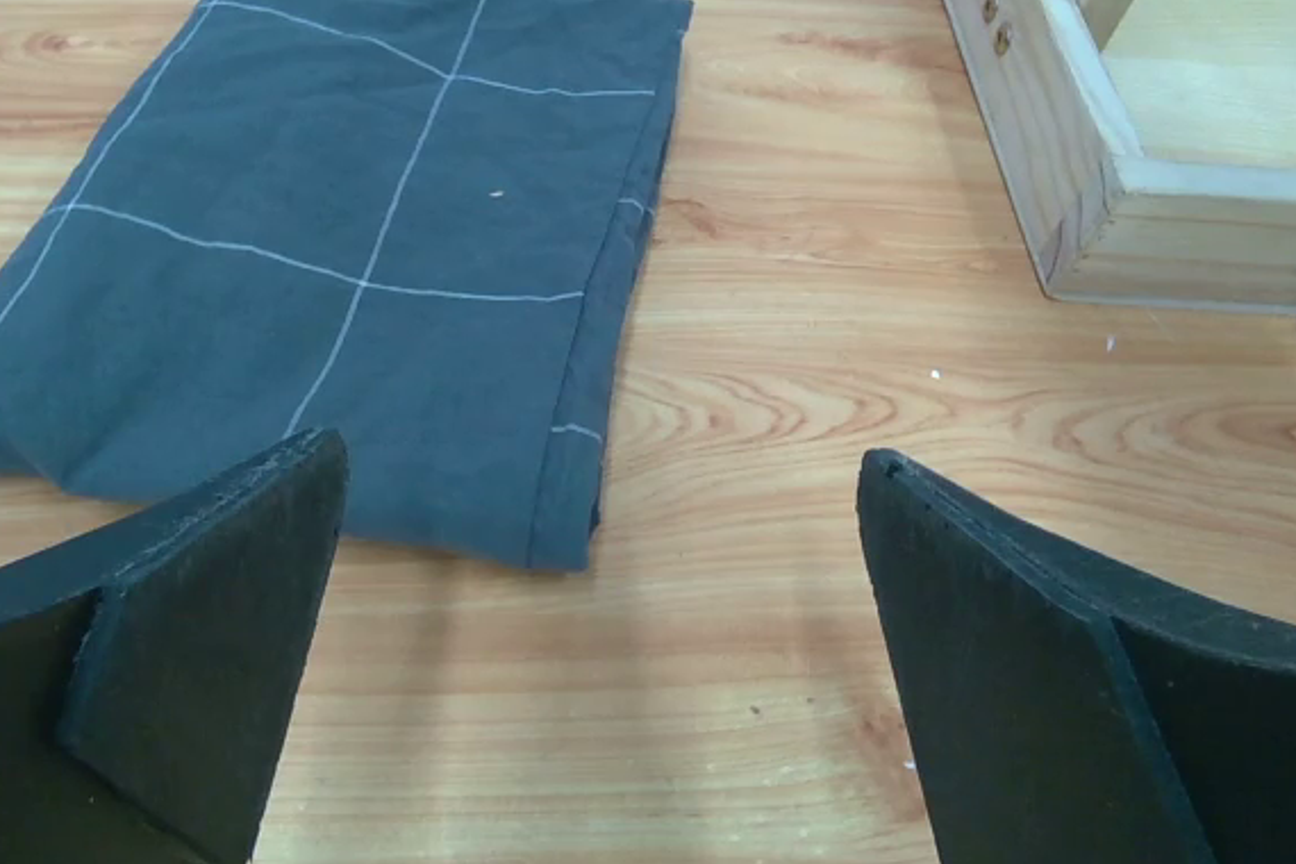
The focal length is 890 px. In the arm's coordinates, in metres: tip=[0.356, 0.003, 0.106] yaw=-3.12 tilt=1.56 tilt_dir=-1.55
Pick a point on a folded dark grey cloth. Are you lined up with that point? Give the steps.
Folded dark grey cloth: at (314, 273)
Where the gripper would land if lowered vertically: (585, 656)
Error right in the picture ≈ -0.082 m
Error up in the picture ≈ 0.096 m
Picture right, in the arm's axes = (cos(yaw), sin(yaw)) = (cos(-3.12), sin(-3.12)) = (-1.000, -0.022)
Picture up, in the arm's axes = (-sin(yaw), cos(yaw)) = (0.022, -1.000)
Move = error right · picture right + error up · picture up = -0.082 · (-1.000, -0.022) + 0.096 · (0.022, -1.000) = (0.084, -0.094) m
Goal = tip + move = (0.356, 0.003) + (0.084, -0.094) = (0.440, -0.091) m
Distance to move = √(0.084² + (-0.094)²) = 0.126 m
Lined up (within 0.02 m)? 0.126 ≥ 0.02, so no
